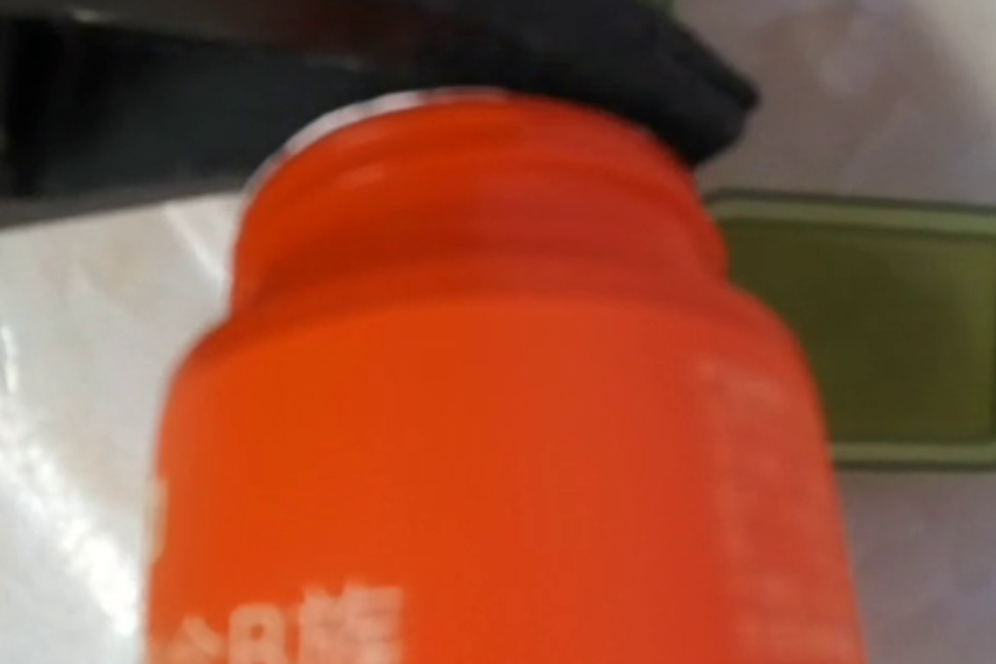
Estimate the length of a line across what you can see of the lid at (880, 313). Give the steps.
Physical size ≈ 2.8 cm
Endpoints: (880, 203), (880, 466)
Apparent size = 466 - 203 = 263 px
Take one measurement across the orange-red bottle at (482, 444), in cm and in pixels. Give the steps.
Physical size ≈ 4.4 cm
Endpoints: (162, 444), (824, 444)
Apparent size = 824 - 162 = 662 px
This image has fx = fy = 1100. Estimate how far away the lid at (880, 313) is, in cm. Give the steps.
Depth = focal length * physical size / apparent size = 1100 * 2.8 / 263 = 11.7 cm
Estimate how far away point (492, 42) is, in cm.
7.6
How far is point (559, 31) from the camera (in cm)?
7.8
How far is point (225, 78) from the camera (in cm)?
9.9
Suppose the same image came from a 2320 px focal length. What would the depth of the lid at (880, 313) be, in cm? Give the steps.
Depth = focal length * physical size / apparent size = 2320 * 2.8 / 263 = 24.7 cm
